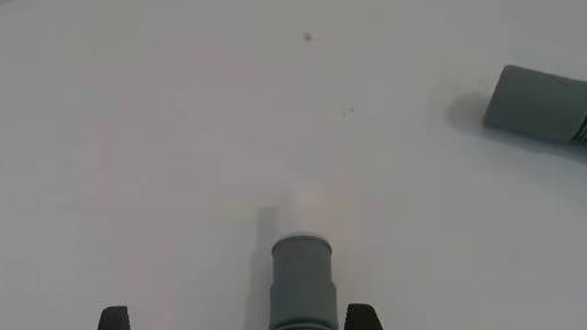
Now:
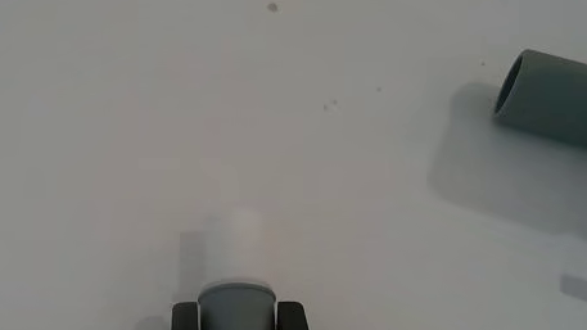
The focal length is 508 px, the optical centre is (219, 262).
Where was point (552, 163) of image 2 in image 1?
[533, 157]
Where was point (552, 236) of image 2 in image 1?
[526, 214]
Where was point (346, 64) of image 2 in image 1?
[362, 80]
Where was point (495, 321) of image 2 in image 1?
[469, 276]
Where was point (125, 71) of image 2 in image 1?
[187, 86]
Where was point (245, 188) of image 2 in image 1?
[274, 172]
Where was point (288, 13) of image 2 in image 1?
[318, 41]
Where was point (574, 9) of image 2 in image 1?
[570, 34]
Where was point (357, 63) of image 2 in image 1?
[372, 79]
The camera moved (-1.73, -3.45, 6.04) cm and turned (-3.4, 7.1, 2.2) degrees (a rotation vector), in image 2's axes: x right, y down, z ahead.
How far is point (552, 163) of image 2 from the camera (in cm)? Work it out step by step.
In image 1: (533, 157)
Lens distortion: small
Without the rotation = (533, 157) rotated by (3.4, -7.1, -2.2) degrees = (451, 123)
Disparity in x = 451 - 552 = -101 px
Pixels from centre = 451 - 219 = 232 px
Depth = (focal length * move right - pixels from centre * move ahead) / disparity = (508 * (-1.73) - 232 * 6.04) / (-101) = (-878.84 - 1401.28) / (-101) = -2280.12 / (-101) = 22.6 cm
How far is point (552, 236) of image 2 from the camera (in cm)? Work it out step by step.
In image 1: (526, 214)
Lens distortion: small
Without the rotation = (526, 214) rotated by (3.4, -7.1, -2.2) degrees = (445, 177)
Disparity in x = 445 - 552 = -107 px
Pixels from centre = 445 - 219 = 226 px
Depth = (focal length * move right - pixels from centre * move ahead) / disparity = (508 * (-1.73) - 226 * 6.04) / (-107) = (-878.84 - 1365.04) / (-107) = -2243.88 / (-107) = 21.0 cm
